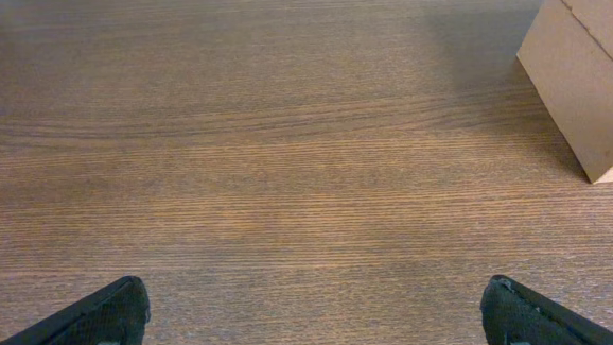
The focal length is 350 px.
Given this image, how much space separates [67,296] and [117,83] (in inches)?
7.43

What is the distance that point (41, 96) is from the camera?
0.314 metres

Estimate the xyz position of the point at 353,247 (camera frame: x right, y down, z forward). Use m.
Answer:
(0.029, 0.046, 0.212)

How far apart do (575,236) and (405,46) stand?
20.2 centimetres

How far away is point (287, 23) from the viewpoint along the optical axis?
0.343m

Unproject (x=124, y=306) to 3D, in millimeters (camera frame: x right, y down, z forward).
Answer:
(-45, 33, 87)

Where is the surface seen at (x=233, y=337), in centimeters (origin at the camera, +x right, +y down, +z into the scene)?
(-4.0, 9.0, 19.0)

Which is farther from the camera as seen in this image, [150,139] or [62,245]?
[150,139]

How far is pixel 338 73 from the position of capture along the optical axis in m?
0.297

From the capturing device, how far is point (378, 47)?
0.312 m

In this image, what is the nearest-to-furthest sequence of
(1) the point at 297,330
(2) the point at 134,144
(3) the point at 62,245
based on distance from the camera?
1. (1) the point at 297,330
2. (3) the point at 62,245
3. (2) the point at 134,144

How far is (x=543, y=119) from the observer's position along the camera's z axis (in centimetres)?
25.1

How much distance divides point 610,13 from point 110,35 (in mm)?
417

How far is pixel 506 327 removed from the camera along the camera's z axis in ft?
0.271

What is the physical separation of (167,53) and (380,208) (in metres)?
0.252

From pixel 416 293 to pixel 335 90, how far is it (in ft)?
0.556

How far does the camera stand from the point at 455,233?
0.210 metres

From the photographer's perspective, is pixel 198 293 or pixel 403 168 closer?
pixel 198 293

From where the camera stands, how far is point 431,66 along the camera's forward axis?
0.293m

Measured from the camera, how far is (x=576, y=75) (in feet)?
0.733

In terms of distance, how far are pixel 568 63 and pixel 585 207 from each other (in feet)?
0.328

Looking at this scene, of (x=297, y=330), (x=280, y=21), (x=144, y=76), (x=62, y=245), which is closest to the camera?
(x=297, y=330)

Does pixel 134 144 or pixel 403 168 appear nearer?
pixel 403 168
